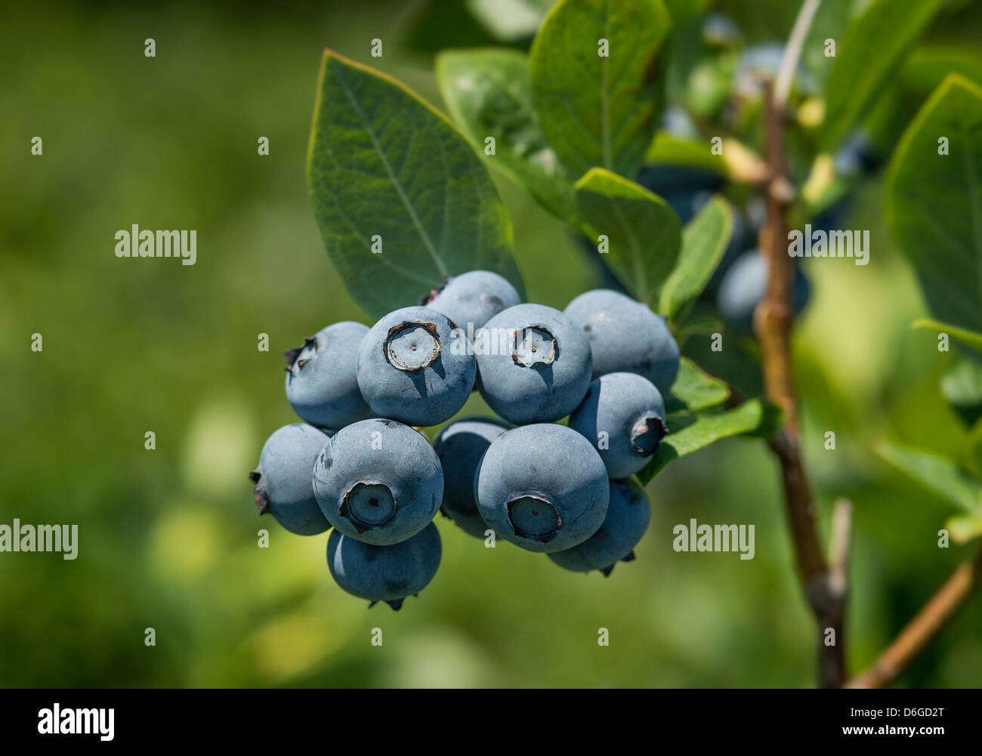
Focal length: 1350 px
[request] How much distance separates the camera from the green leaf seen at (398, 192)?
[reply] 180 millimetres
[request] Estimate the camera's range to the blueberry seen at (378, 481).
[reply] 154 millimetres
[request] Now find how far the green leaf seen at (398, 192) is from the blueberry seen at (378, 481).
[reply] 45 millimetres
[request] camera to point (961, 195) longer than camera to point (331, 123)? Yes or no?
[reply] yes
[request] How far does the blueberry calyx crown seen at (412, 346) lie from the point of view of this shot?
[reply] 158 millimetres
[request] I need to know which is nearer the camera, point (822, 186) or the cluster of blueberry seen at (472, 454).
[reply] the cluster of blueberry seen at (472, 454)
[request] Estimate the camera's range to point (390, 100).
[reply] 176 millimetres
